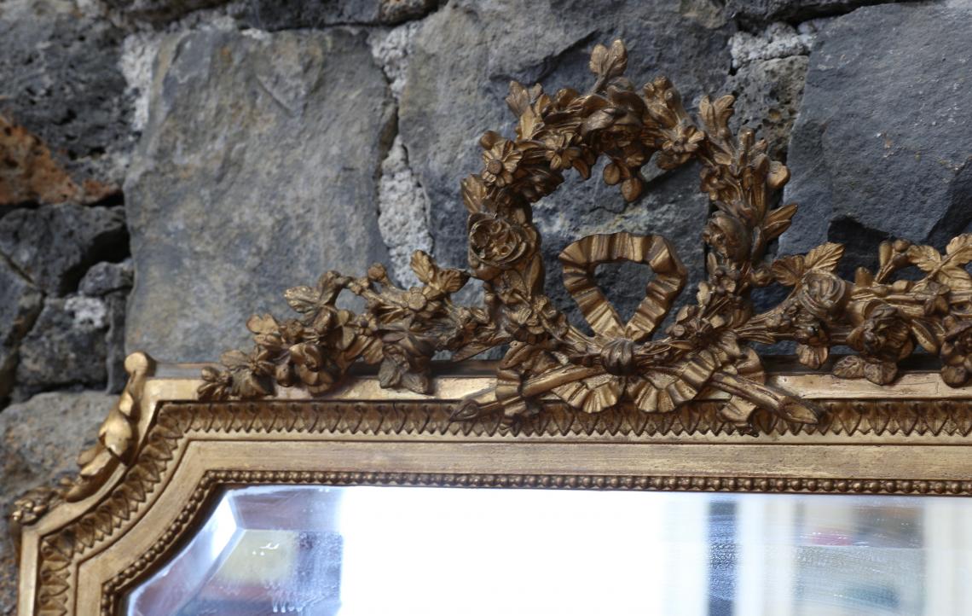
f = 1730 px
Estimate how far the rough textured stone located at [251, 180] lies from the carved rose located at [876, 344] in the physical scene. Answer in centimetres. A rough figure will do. Just about 64 centimetres.
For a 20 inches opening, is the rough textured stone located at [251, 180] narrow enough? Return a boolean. true
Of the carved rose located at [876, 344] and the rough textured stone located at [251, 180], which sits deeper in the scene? It's the rough textured stone.
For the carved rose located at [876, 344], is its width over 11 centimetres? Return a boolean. false
